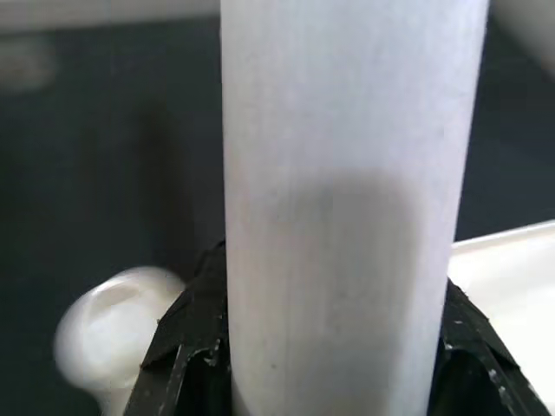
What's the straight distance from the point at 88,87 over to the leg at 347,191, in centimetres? 29.5 cm
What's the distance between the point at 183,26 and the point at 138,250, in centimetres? 22.4 cm
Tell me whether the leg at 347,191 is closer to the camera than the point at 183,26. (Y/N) Y
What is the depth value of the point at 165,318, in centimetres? 7.1 cm
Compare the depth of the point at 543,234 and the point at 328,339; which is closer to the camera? the point at 328,339
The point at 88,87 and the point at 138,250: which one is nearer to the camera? the point at 138,250
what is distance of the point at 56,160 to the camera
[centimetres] 24.6 cm
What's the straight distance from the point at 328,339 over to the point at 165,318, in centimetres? 3.5 cm
